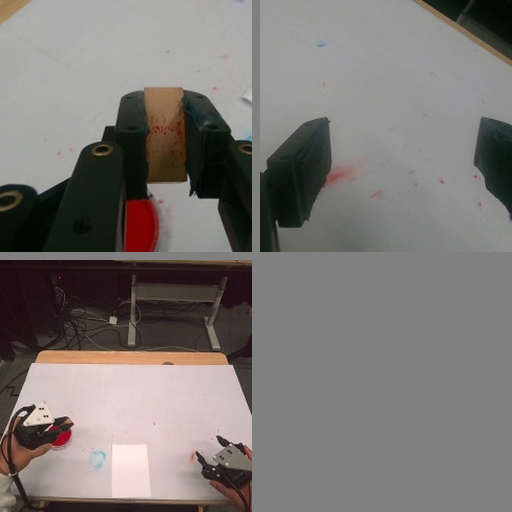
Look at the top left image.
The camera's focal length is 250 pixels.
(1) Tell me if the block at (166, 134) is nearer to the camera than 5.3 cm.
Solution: nope
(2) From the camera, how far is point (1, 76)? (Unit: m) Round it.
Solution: I'd estimate 0.32 m.
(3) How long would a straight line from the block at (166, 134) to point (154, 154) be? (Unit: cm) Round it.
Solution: Approximately 1 cm.
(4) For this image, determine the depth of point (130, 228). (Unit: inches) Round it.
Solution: It's 7 in away.
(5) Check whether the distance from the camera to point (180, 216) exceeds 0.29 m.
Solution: nope
